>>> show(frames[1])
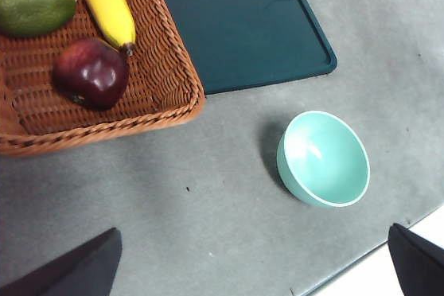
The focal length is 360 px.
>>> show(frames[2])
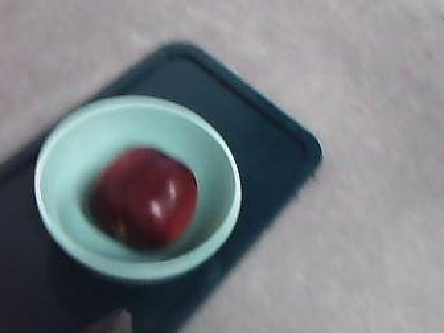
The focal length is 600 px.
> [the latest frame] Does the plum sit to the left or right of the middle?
Left.
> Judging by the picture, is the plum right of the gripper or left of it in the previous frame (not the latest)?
Left.
